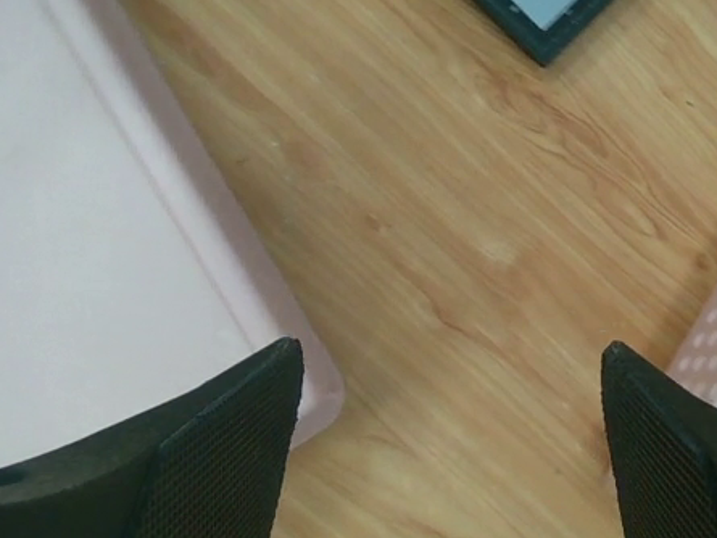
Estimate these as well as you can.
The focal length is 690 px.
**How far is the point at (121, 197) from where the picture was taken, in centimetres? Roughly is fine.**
Its depth is about 27 centimetres.

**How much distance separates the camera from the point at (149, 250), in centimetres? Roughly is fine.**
Roughly 26 centimetres.

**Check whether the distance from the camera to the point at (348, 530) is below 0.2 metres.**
No

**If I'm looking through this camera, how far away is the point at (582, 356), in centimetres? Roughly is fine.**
Around 35 centimetres.

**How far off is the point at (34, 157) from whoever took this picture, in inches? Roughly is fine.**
It's roughly 11 inches from the lens.

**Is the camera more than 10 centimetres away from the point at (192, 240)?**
Yes

